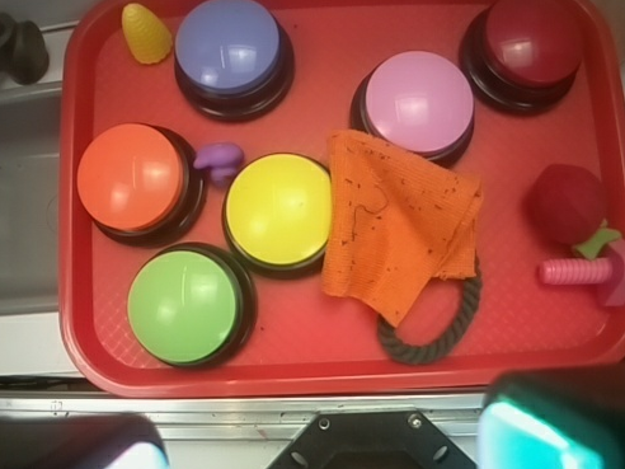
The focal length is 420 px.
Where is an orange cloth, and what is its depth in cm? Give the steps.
Location: (396, 225)
Edges: (397, 326), (407, 152)
Size in pixels = √((407 - 397)² + (326 - 152)²) = 174 px
Actual size ≈ 10.5 cm
Distance from the camera = focal length × actual size / size in pixels = 420 × 10.5 / 174 = 25.3 cm
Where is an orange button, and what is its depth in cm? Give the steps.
Location: (131, 179)
Edges: (91, 216), (168, 139)
Size in pixels = √((168 - 91)² + (216 - 139)²) = 109 px
Actual size ≈ 7.0 cm
Distance from the camera = focal length × actual size / size in pixels = 420 × 7.0 / 109 = 27.0 cm
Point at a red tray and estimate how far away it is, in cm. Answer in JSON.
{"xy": [328, 360], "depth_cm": 29.0}
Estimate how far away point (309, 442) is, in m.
0.273
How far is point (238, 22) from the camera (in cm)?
26.8
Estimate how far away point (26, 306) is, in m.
0.292
